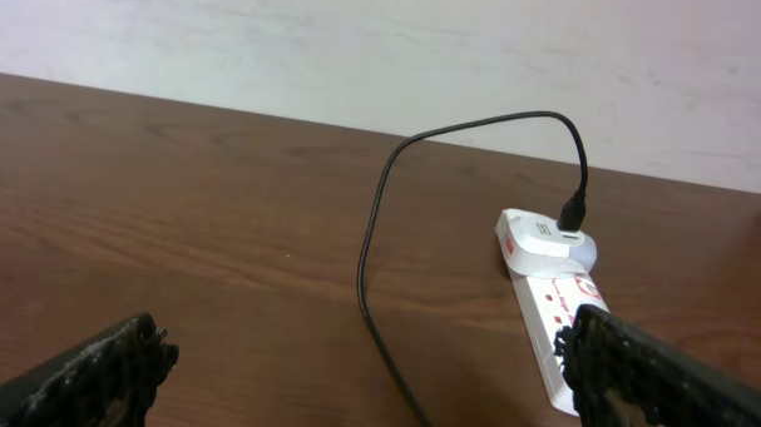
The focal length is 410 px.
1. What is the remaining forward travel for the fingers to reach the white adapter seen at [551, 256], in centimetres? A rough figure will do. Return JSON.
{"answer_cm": 21}
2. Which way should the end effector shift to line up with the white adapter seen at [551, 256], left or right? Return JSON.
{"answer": "right"}
